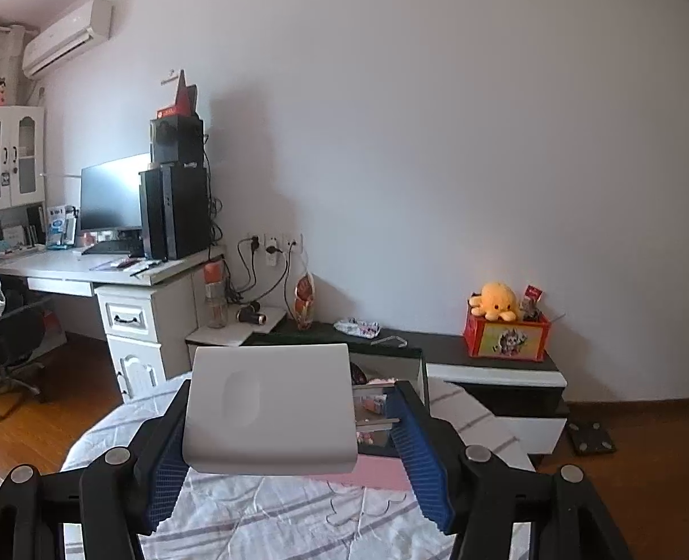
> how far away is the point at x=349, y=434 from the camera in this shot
About 0.09 m.
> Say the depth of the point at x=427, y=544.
About 0.24 m.
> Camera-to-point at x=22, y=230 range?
About 1.59 m.
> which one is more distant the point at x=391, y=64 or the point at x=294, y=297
The point at x=294, y=297.
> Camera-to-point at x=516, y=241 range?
About 1.33 m.
